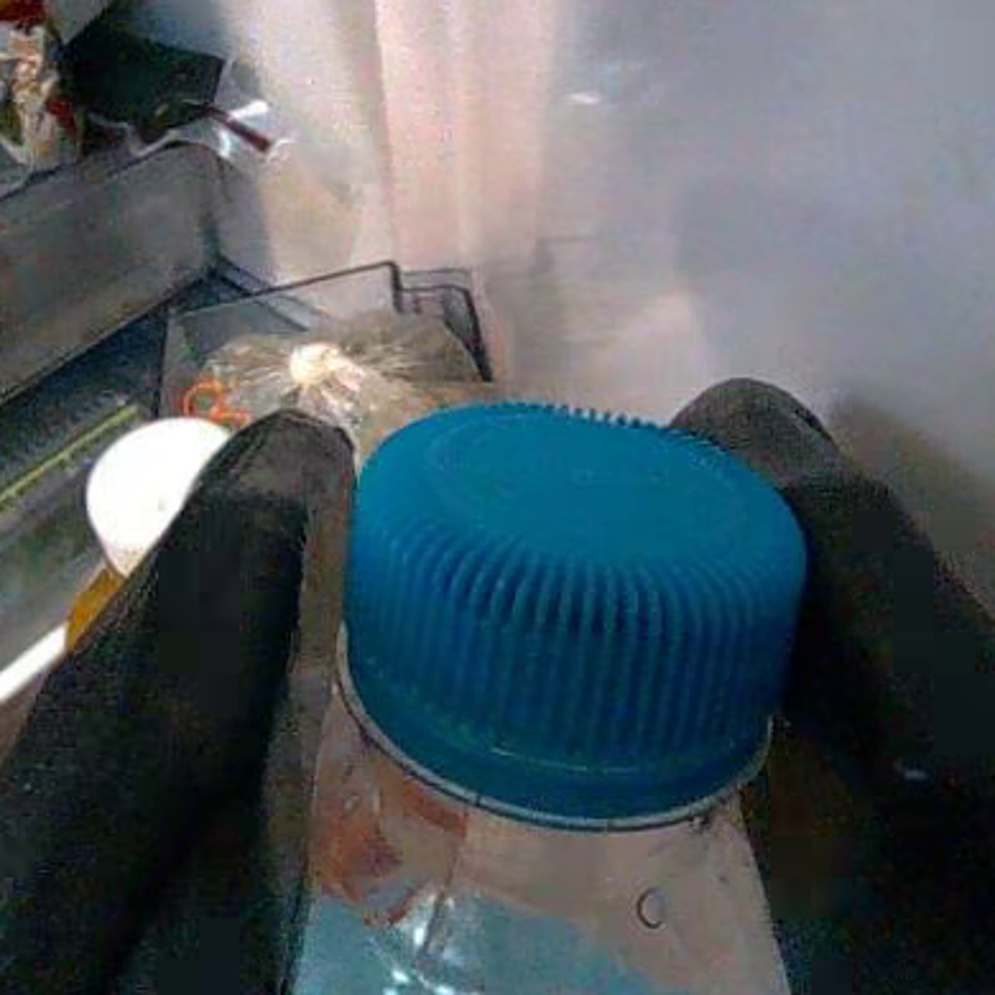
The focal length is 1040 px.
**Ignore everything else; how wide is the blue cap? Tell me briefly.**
Just about 31 millimeters.

